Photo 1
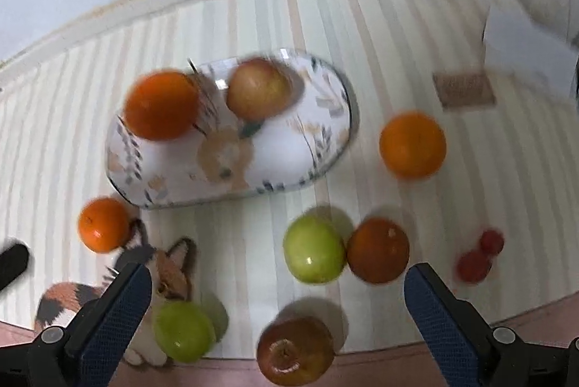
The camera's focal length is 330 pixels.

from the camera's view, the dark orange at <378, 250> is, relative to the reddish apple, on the right.
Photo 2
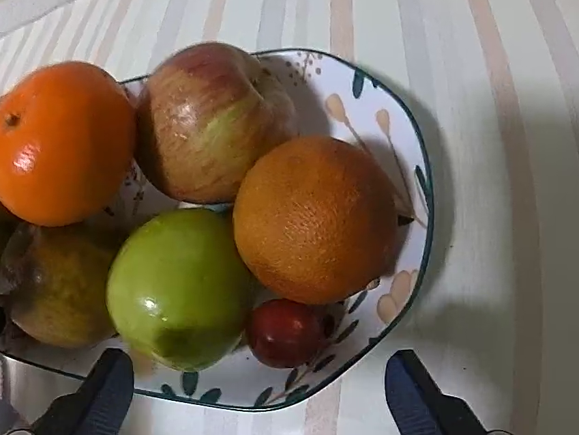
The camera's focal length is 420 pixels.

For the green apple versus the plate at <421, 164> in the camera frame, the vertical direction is down.
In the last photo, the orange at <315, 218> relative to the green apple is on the right.
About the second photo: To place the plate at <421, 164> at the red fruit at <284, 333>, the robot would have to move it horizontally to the left in the image.
